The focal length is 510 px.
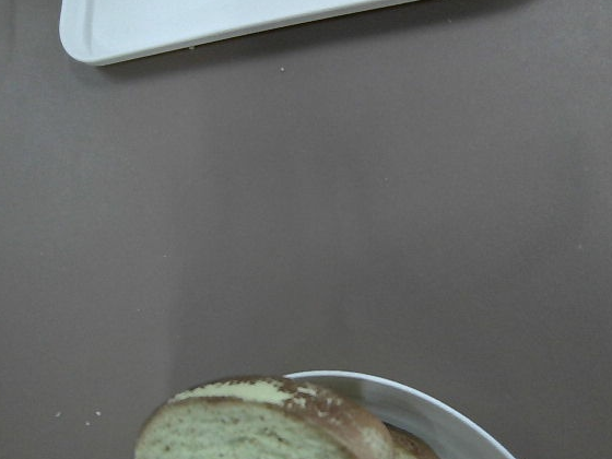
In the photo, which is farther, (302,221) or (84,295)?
(84,295)

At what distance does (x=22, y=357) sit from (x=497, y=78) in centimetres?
31.4

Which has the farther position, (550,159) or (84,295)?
(84,295)

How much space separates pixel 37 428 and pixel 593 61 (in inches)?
13.98

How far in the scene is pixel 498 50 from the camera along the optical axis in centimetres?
24.5

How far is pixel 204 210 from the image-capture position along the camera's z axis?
11.29 inches

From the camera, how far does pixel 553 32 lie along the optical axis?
0.780 feet

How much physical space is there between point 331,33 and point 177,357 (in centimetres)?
19.6

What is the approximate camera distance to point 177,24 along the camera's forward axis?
318 millimetres

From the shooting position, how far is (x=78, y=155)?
1.075 ft

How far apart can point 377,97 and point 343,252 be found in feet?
0.272

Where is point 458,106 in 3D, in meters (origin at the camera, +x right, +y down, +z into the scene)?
(0.075, -0.060, 0.247)

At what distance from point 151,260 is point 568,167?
0.223 metres

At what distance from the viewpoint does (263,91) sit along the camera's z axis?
11.35 inches

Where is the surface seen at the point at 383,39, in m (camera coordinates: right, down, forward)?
(0.041, -0.101, 0.268)

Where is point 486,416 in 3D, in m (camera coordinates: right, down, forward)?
(0.078, 0.081, 0.215)

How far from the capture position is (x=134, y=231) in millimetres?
301

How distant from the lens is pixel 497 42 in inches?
9.69

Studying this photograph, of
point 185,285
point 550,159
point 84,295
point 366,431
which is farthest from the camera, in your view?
point 84,295

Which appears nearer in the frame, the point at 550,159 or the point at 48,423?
the point at 550,159

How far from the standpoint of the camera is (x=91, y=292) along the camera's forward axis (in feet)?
0.996

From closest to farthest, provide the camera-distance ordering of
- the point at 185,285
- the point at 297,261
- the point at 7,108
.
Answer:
the point at 297,261, the point at 185,285, the point at 7,108

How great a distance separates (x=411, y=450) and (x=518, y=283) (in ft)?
0.282
